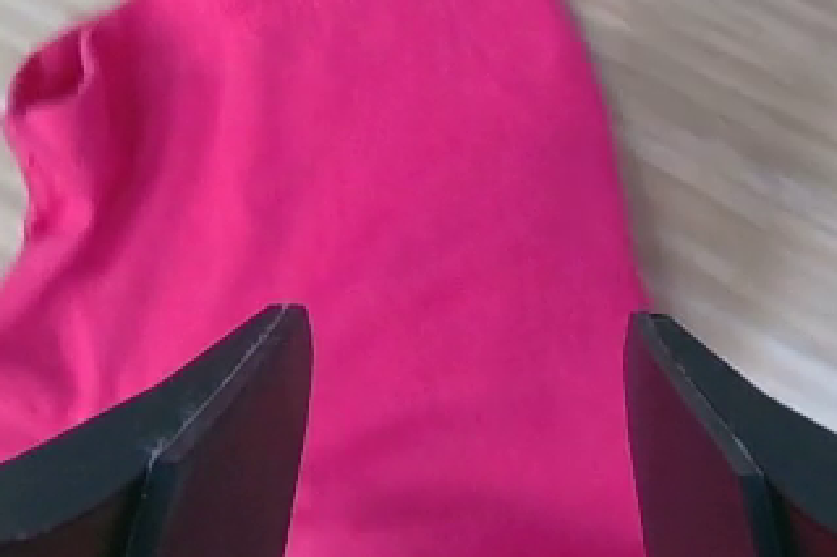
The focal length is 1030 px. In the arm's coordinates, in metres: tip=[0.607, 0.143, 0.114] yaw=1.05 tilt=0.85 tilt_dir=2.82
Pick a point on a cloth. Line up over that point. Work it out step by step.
Cloth: pixel (338, 118)
Spot straight below the gripper: (551, 272)
Offset right in the image ≈ -0.050 m
Offset up in the image ≈ 0.035 m
Image right, in the arm's axes = (cos(yaw), sin(yaw)) = (cos(1.05), sin(1.05)) = (0.498, 0.867)
Image up, in the arm's axes = (-sin(yaw), cos(yaw)) = (-0.867, 0.498)
Move = offset right × image right + offset up × image up = -0.050 × (0.498, 0.867) + 0.035 × (-0.867, 0.498) = (-0.055, -0.026) m
New position = tip + move = (0.607, 0.143) + (-0.055, -0.026) = (0.552, 0.117) m
Distance to move = √((-0.055)² + (-0.026)²) = 0.061 m
Lined up to begin with (within 0.02 m)? 0.061 ≥ 0.02, so no
